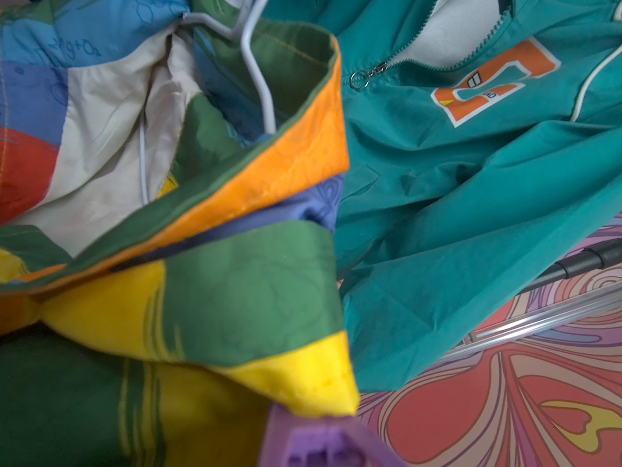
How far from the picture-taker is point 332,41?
0.299 ft

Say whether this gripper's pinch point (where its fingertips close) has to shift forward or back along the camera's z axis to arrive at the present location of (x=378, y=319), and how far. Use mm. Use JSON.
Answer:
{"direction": "forward", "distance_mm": 94}

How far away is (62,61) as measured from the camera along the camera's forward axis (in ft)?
0.501

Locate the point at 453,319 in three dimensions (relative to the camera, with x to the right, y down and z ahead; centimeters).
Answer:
(9.2, 5.2, 17.1)

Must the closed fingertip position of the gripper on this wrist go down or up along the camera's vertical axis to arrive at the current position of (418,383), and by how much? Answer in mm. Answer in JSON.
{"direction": "down", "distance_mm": 321}

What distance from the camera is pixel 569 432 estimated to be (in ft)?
1.550

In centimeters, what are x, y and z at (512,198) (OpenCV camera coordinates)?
(14.8, -2.4, 19.3)

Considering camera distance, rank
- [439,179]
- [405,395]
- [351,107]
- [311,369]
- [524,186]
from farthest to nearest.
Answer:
[405,395] > [351,107] > [439,179] > [524,186] > [311,369]

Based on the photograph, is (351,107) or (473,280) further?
(351,107)

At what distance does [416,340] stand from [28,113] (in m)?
0.264

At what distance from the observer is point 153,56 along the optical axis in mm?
167

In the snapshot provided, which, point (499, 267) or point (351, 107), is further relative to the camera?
point (351, 107)

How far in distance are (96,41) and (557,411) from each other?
0.816 m

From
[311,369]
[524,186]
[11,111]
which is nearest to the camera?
[311,369]

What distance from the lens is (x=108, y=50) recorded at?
0.158 metres

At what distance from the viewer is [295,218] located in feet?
0.250

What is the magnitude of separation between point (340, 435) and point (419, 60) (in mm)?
310

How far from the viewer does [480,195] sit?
20.0 cm

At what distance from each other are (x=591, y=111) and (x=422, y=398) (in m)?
0.657

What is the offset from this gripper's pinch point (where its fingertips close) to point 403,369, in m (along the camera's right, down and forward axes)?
(0.061, 0.033, 0.078)

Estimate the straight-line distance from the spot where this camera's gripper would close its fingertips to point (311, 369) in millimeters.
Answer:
32

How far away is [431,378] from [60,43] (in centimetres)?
84.5

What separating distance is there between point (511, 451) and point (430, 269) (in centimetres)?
54.1

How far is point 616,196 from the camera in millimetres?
167

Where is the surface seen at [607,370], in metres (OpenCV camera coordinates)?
(0.590, 0.254, 0.528)

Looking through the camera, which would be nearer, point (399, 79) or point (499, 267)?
point (499, 267)

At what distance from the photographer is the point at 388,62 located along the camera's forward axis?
284mm
